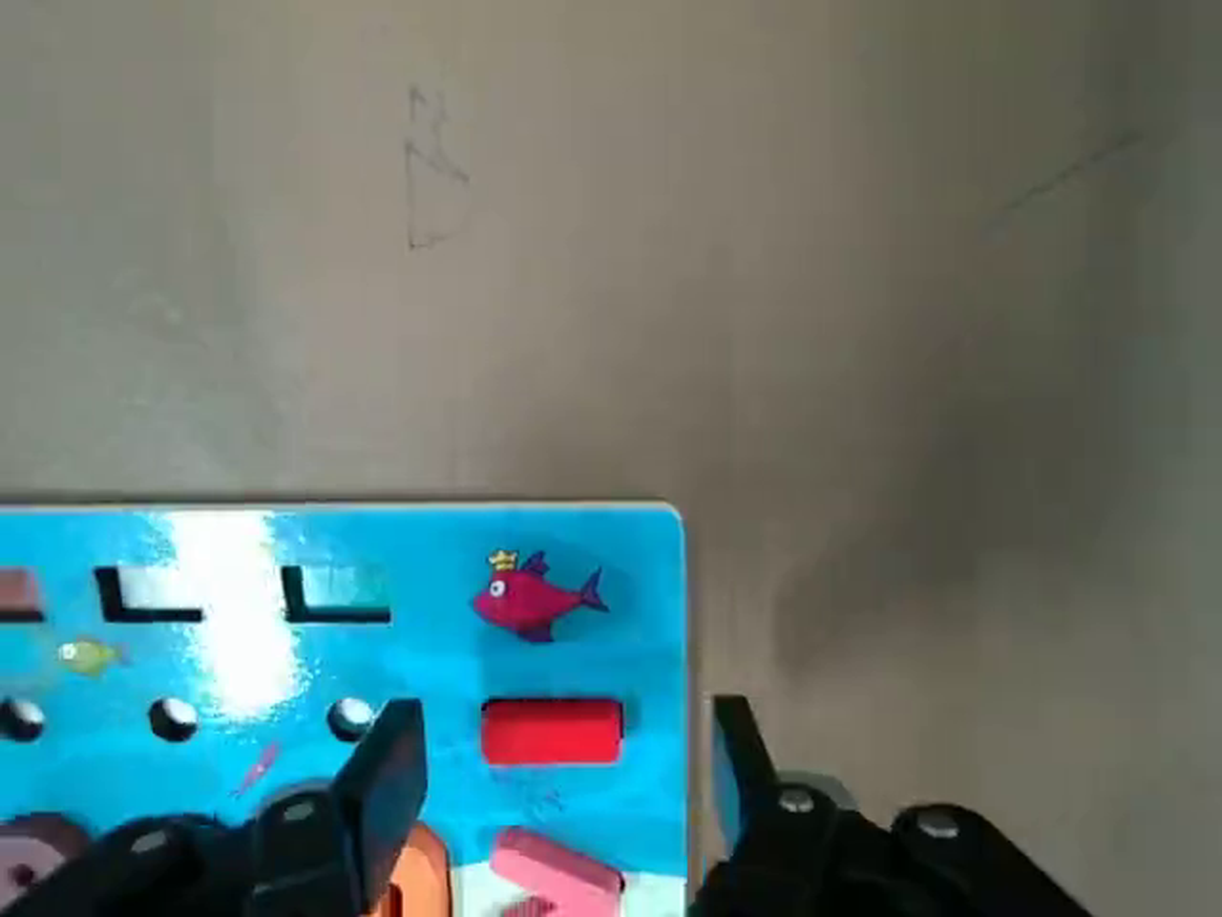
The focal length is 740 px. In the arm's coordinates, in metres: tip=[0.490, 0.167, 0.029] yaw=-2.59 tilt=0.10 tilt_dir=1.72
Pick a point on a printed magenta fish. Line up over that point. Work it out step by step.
Printed magenta fish: at (539, 591)
Going straight down, the gripper lands at: (581, 674)
Offset right in the picture: about -0.009 m
Offset up in the picture: about 0.021 m
Picture right, in the arm's axes = (cos(yaw), sin(yaw)) = (cos(-2.59), sin(-2.59)) = (-0.852, -0.524)
Picture up, in the arm's axes = (-sin(yaw), cos(yaw)) = (0.524, -0.852)
Move = offset right * picture right + offset up * picture up = -0.009 * (-0.852, -0.524) + 0.021 * (0.524, -0.852) = (0.019, -0.013) m
Target = tip + move = (0.490, 0.167) + (0.019, -0.013) = (0.509, 0.154) m
Length of the move = sqrt(0.019^2 + (-0.013)^2) = 0.023 m
Already lined up (within 0.02 m)? 0.023 >= 0.02, so no
